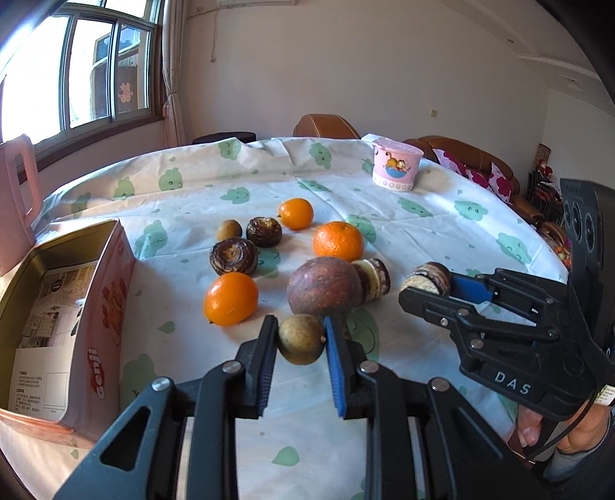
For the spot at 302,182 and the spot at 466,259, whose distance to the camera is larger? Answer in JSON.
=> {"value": "spot at 302,182"}
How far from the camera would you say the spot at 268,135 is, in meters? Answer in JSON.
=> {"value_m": 2.203}
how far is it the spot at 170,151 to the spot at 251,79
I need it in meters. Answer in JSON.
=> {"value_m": 2.197}
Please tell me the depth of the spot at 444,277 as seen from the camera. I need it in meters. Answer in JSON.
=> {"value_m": 0.138}
